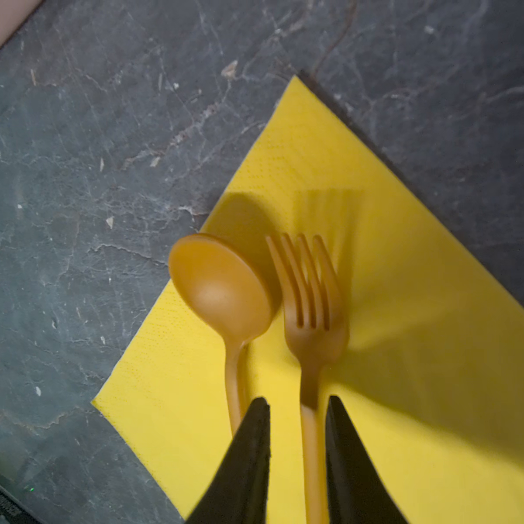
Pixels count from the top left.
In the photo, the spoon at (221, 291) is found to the left of the gripper.
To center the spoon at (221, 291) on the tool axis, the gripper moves 2.5 centimeters to the left and 2.9 centimeters up.
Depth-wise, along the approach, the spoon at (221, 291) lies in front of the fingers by 2.5 centimeters.
